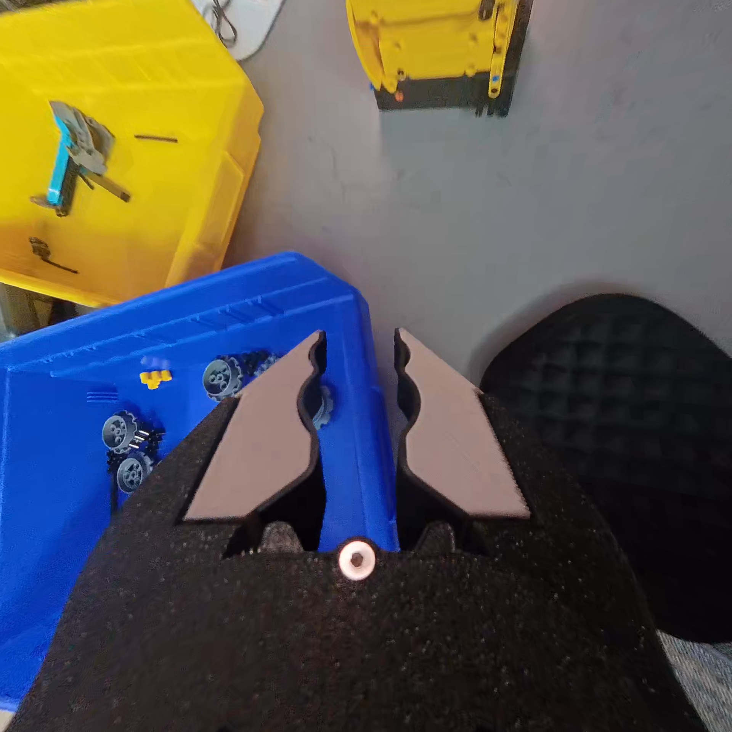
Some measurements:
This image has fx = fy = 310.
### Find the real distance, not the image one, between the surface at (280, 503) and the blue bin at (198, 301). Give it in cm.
Roughly 15.5 cm in a straight line.

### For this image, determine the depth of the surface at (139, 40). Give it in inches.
It's 9.4 in away.

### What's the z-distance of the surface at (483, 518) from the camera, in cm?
It's 6.3 cm away.

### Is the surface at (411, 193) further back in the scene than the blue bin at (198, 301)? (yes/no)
Yes.

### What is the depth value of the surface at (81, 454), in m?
Around 0.267 m.

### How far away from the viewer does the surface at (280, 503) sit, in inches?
It's 2.6 in away.

